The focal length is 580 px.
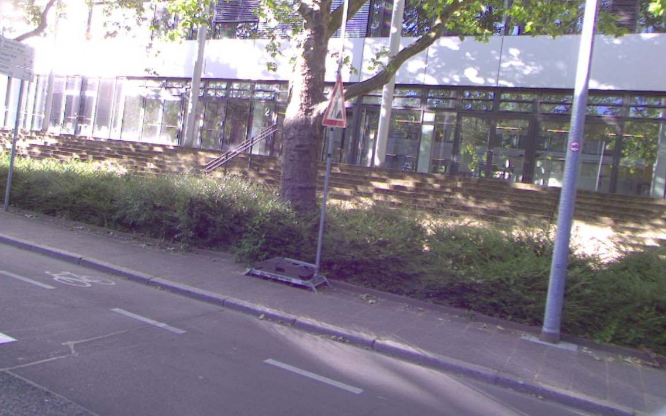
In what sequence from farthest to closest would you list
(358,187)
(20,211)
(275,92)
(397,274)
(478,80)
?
1. (275,92)
2. (478,80)
3. (358,187)
4. (20,211)
5. (397,274)

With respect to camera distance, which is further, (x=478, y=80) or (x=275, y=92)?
(x=275, y=92)

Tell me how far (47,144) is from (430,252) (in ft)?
62.1

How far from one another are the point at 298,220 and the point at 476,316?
3.03 meters

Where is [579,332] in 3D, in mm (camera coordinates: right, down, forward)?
(2941, 1444, 7609)

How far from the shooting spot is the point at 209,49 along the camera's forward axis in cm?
2529

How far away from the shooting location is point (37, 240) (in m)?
9.15

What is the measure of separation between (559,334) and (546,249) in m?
2.12

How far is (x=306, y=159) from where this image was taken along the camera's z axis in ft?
32.0

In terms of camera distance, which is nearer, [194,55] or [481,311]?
[481,311]

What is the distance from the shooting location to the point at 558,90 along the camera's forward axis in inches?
786

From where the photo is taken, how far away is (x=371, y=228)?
925 cm

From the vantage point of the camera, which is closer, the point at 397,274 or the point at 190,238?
the point at 397,274

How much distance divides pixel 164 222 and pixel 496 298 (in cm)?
562

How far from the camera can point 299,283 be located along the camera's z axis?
827 centimetres

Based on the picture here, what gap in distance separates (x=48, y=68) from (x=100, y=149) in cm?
574

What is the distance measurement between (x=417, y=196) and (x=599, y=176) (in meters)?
7.04

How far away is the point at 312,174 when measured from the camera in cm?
983

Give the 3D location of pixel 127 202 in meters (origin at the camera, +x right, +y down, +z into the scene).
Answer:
(-3.88, -0.09, 10.50)

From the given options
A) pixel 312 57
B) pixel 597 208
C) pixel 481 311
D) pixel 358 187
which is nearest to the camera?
pixel 481 311

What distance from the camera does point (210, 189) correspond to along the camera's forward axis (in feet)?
33.1

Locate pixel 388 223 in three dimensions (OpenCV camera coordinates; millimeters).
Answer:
(909, 246, 10083)

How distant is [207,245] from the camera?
9859mm
